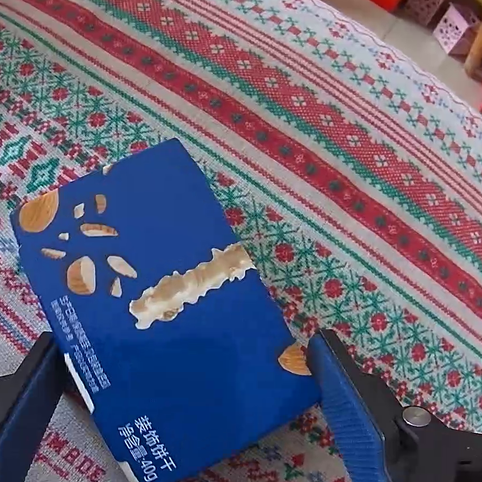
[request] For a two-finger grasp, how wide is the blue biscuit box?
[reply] 4.9 centimetres.
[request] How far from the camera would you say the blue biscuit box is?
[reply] 8.1 centimetres.
